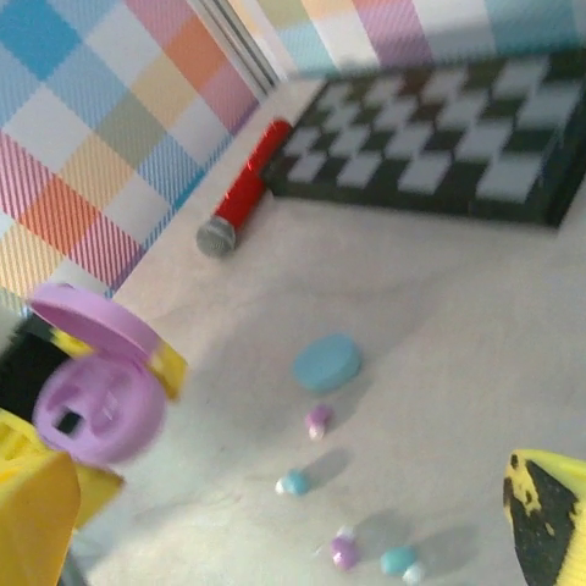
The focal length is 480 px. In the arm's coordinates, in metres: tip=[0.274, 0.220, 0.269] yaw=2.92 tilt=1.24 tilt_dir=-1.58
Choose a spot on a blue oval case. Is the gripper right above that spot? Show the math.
Blue oval case: at (326, 363)
Going straight down, the gripper lands: below the image
Gap right in the image ≈ -0.103 m
Gap up in the image ≈ 0.191 m
Image right, in the arm's axes = (cos(yaw), sin(yaw)) = (cos(2.92), sin(2.92)) = (-0.976, 0.220)
Image up, in the arm's axes = (-sin(yaw), cos(yaw)) = (-0.220, -0.976)
Move = gap right × image right + gap up × image up = -0.103 × (-0.976, 0.220) + 0.191 × (-0.220, -0.976) = (0.059, -0.209) m
Target = tip + move = (0.274, 0.220) + (0.059, -0.209) = (0.333, 0.011) m
Distance to move = √(0.059² + (-0.209)²) = 0.217 m
Lined up (within 0.02 m)? 0.217 ≥ 0.02, so no
